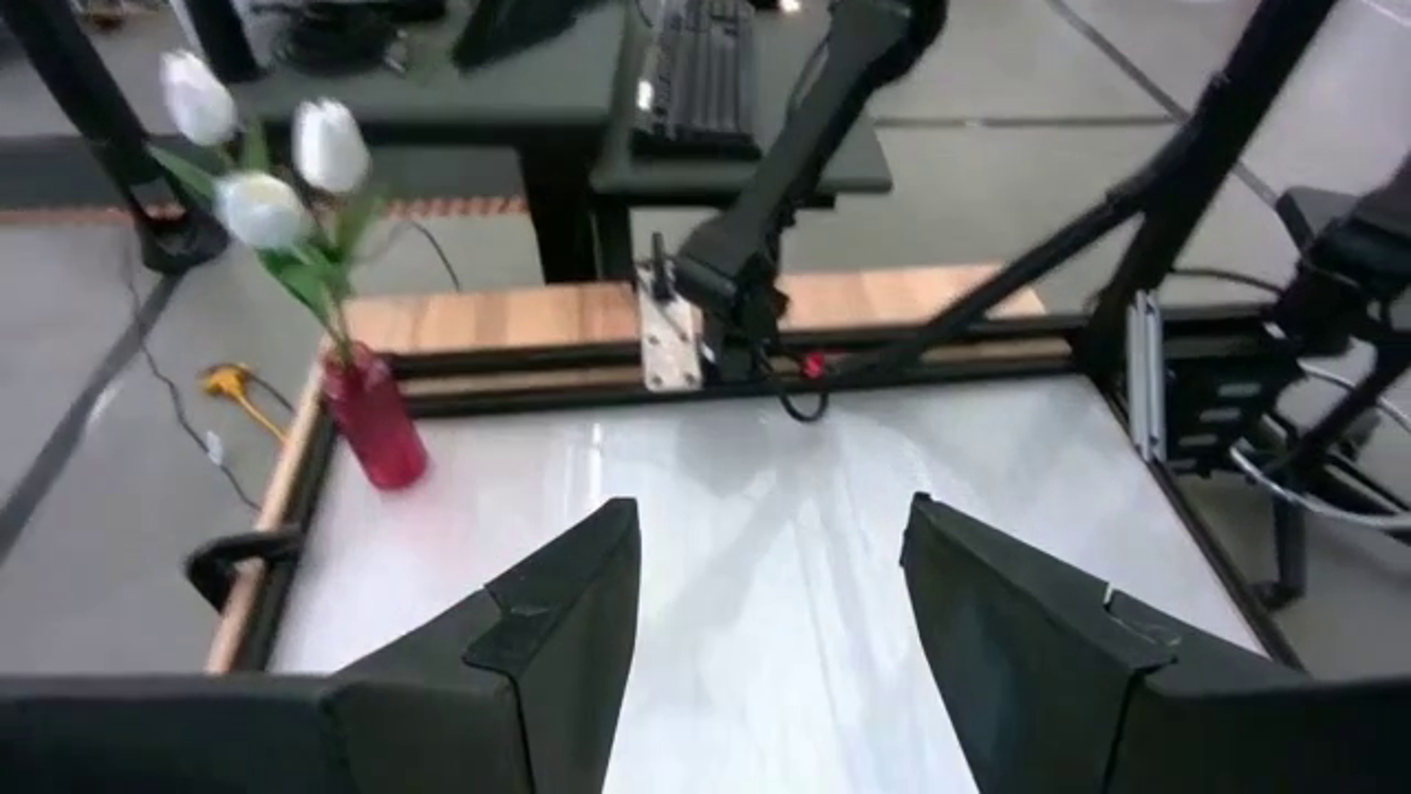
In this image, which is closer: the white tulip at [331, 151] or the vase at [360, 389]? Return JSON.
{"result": "white tulip"}
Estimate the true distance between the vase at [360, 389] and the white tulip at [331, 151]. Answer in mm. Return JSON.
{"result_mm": 213}
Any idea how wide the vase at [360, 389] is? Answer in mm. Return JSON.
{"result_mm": 51}
